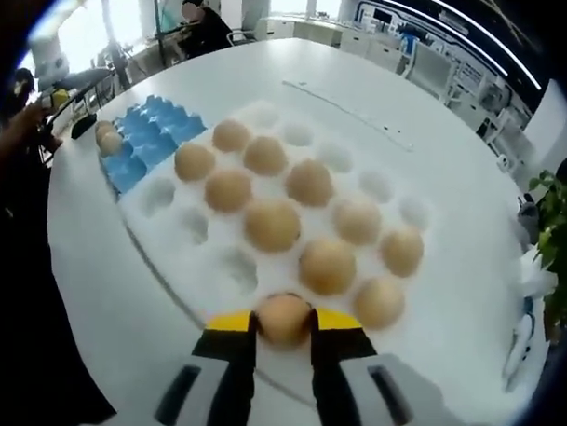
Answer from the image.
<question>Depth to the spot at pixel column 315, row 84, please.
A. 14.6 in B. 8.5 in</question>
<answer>A</answer>
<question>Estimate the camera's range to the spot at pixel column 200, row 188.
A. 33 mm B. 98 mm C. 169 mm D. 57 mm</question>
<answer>C</answer>
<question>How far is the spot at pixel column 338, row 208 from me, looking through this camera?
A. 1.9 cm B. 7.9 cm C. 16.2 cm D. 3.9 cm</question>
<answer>C</answer>
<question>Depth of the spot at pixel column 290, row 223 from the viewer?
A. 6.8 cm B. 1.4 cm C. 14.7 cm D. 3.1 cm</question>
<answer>C</answer>
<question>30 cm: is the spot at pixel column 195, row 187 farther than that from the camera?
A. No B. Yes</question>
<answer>A</answer>
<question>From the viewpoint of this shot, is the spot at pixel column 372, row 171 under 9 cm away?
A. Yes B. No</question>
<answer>B</answer>
